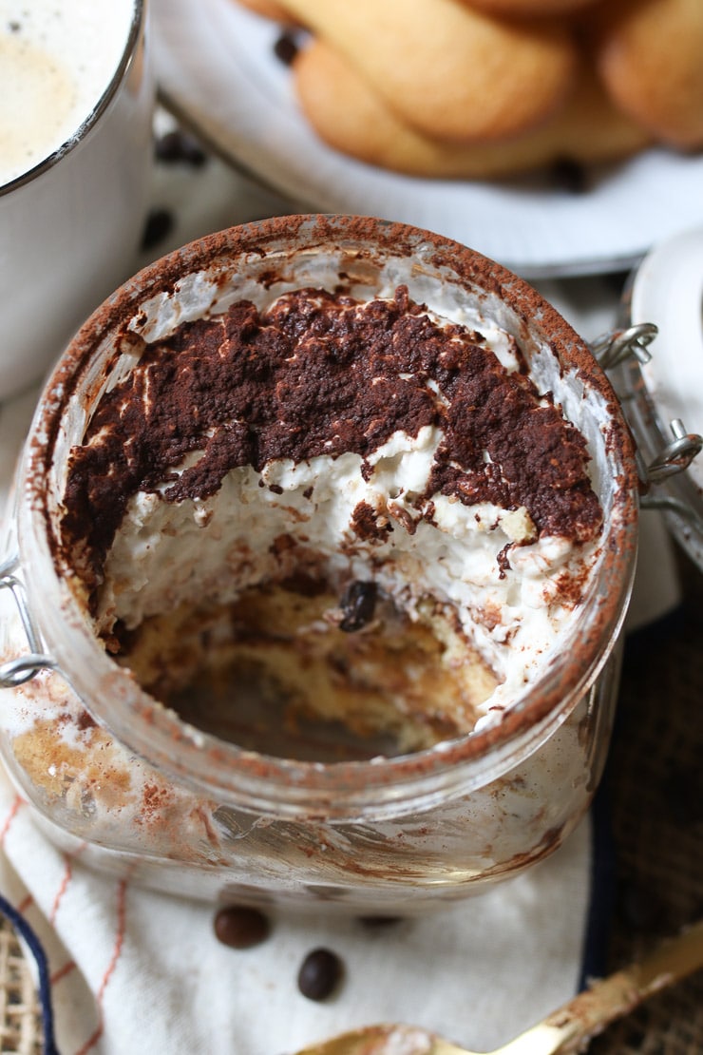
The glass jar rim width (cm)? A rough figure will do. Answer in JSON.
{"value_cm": 9}
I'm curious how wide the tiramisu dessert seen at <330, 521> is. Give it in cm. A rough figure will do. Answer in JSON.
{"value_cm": 9}
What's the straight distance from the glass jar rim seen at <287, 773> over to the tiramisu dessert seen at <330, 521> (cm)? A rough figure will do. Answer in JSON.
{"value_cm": 6}
